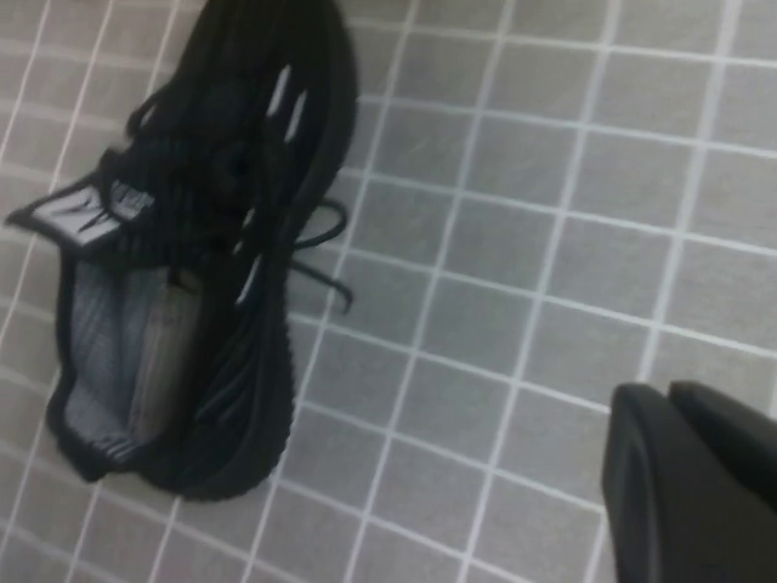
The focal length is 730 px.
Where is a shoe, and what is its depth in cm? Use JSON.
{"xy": [199, 256], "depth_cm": 33.5}
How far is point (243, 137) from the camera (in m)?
0.350
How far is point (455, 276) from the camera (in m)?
0.337
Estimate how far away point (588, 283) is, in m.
0.316
